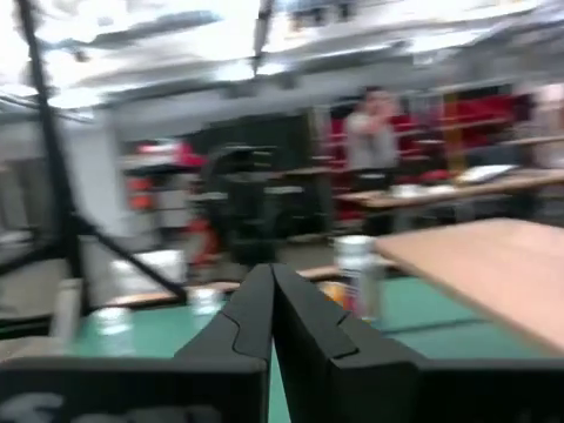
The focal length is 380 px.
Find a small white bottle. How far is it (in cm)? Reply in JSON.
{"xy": [356, 260], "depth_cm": 59.7}
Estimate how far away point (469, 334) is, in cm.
52.2
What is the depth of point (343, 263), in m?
0.614
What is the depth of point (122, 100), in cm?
448.7
